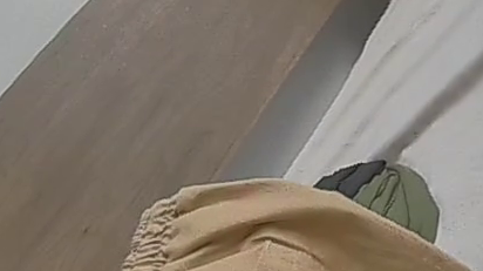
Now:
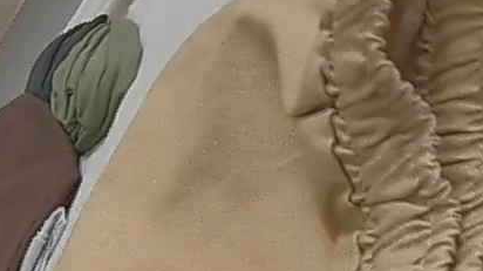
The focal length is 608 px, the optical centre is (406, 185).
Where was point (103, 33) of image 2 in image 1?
[395, 184]
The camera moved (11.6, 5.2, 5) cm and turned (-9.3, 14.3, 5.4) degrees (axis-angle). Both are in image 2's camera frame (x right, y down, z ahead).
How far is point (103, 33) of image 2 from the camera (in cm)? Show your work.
Same point in image 1: (395, 184)
Lens distortion: too large to triangulate
Depth by eye: about 51.6 cm
